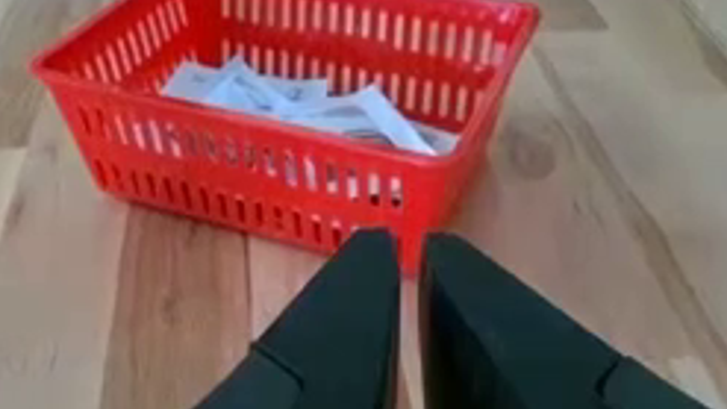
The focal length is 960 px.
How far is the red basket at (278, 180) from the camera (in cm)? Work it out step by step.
Actual size ≈ 15.4 cm
Edge pixels: (54, 48), (486, 140)
Size in the image = √((486 - 54)² + (140 - 48)²) = 442 px
Depth = focal length × actual size / size in the image = 960 × 15.4 / 442 = 33.4 cm
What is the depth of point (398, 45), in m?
0.379
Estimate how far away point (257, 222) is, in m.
0.322
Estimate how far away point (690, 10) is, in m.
0.479
